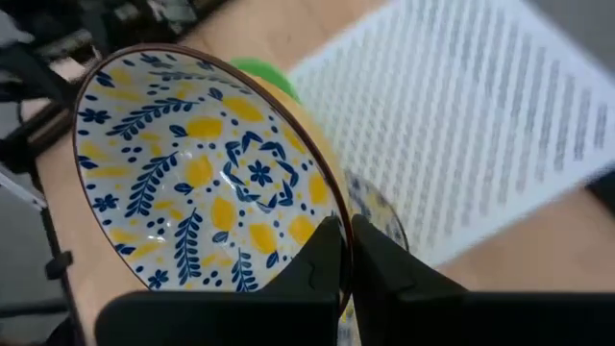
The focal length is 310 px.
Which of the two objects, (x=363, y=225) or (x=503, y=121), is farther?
(x=503, y=121)

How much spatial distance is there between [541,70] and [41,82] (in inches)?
18.68

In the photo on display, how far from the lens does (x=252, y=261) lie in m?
0.148

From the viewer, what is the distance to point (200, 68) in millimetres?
110

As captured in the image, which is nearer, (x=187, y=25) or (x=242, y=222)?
(x=242, y=222)

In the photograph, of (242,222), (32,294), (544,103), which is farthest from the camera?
(32,294)

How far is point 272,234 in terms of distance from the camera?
5.73 inches

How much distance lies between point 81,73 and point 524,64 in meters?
0.745

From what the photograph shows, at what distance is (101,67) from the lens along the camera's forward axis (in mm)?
113

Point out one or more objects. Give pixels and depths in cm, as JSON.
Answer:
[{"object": "floral bowl", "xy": [207, 178], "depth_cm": 15.1}]

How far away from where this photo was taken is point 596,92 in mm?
237

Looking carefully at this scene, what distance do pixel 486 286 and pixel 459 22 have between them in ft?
0.939

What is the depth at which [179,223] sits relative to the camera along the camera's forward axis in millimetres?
153

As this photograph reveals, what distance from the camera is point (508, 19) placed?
0.873 feet

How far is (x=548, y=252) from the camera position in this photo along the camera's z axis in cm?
34.5

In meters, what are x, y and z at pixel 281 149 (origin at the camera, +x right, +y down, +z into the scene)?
(-0.012, -0.011, 0.131)

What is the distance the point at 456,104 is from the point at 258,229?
0.684 feet

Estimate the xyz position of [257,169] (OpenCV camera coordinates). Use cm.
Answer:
(-2.4, -0.2, 14.2)
